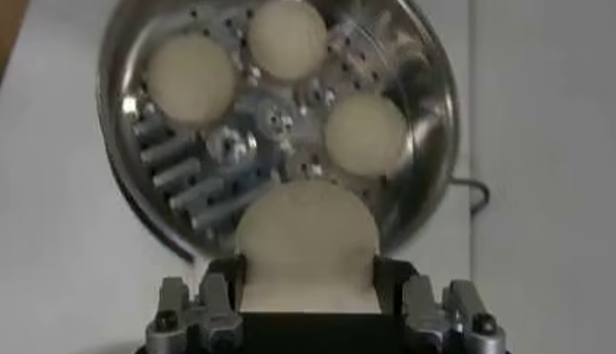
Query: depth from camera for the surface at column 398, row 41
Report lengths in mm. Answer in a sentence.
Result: Measured from the camera, the surface at column 398, row 41 is 446 millimeters away.
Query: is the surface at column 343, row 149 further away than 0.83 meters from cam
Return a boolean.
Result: false
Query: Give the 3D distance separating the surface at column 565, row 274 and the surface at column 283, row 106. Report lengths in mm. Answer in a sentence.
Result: Measured point to point, the surface at column 565, row 274 and the surface at column 283, row 106 are 330 millimeters apart.
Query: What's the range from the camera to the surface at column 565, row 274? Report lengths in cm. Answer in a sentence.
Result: The range from the camera to the surface at column 565, row 274 is 49.7 centimeters.
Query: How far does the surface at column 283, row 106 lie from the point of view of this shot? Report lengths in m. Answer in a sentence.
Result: Measured from the camera, the surface at column 283, row 106 is 0.446 meters away.
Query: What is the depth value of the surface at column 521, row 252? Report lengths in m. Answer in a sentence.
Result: From where the picture was taken, the surface at column 521, row 252 is about 0.560 meters away.
